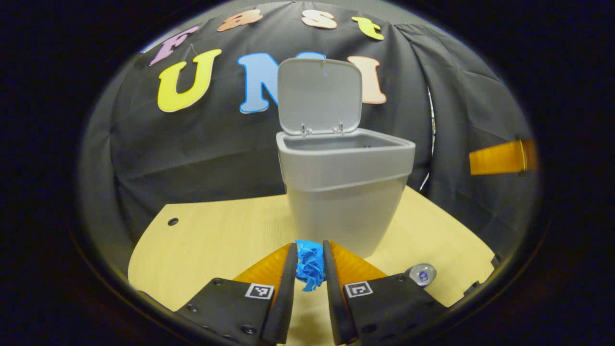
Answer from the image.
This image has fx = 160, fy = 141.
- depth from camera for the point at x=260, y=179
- ~95.7cm
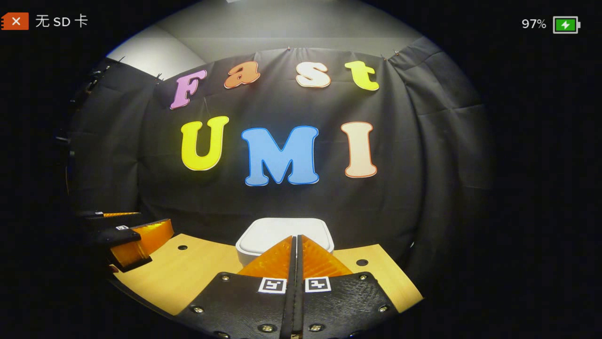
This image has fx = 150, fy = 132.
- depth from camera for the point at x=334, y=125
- ~66.8cm
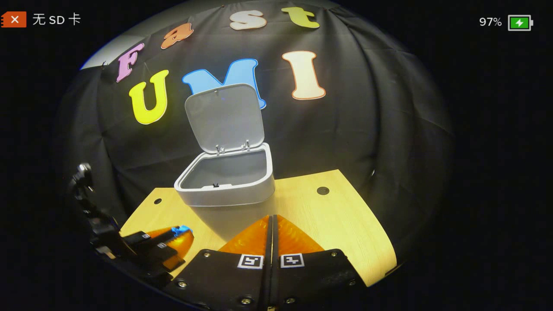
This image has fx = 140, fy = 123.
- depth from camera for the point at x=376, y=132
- ~59.0cm
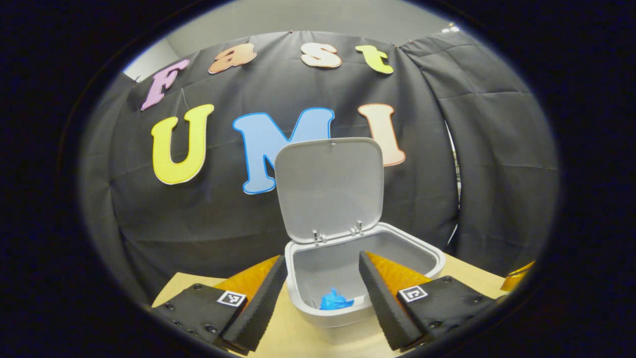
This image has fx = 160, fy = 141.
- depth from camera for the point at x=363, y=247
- ~45.0cm
